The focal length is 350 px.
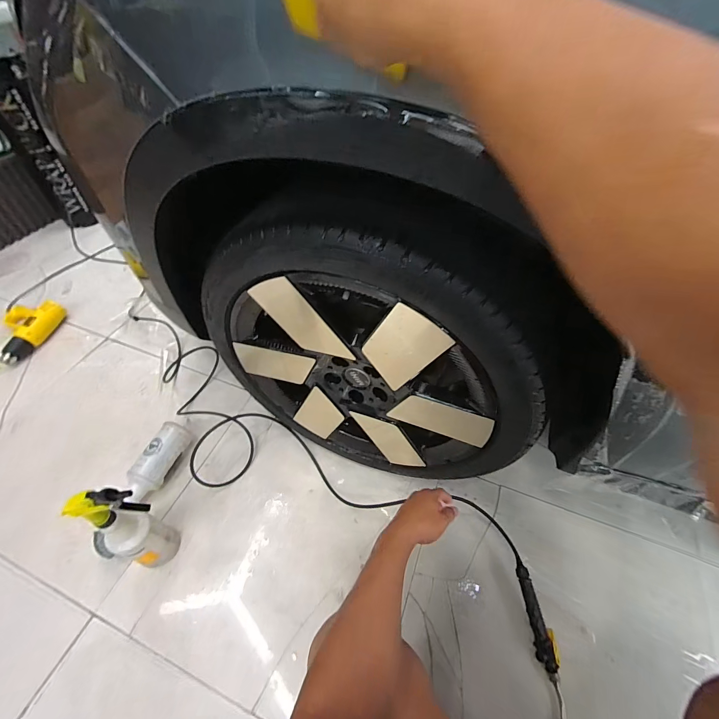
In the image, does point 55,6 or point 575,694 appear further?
point 575,694

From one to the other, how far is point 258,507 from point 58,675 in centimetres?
47.0

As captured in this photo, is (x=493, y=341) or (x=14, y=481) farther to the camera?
(x=14, y=481)

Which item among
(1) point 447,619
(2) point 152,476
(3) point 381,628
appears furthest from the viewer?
(2) point 152,476

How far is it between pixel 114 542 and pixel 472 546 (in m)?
0.730

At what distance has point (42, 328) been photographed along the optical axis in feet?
3.666

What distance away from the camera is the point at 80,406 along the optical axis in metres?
1.067

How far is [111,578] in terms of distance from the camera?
30.07 inches

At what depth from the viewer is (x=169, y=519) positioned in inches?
33.12

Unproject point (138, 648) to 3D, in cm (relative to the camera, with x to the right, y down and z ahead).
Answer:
(-45.6, 59.7, 71.5)

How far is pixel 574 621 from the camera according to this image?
732 millimetres

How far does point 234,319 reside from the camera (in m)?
0.662

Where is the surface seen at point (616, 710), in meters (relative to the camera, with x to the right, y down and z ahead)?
(0.476, 0.648, 0.639)

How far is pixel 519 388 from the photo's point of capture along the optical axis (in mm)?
474

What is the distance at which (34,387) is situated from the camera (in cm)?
107.6

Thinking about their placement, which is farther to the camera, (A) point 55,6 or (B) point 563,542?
(B) point 563,542

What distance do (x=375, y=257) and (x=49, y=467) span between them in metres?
1.114

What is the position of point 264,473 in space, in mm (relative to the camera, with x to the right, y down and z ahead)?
(-247, 297, 902)

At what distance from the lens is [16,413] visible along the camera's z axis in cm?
102.6

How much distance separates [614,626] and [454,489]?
1.258 feet

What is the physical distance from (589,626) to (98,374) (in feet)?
4.814

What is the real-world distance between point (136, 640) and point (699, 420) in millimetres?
1001

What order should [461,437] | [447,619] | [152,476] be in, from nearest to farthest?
1. [461,437]
2. [447,619]
3. [152,476]
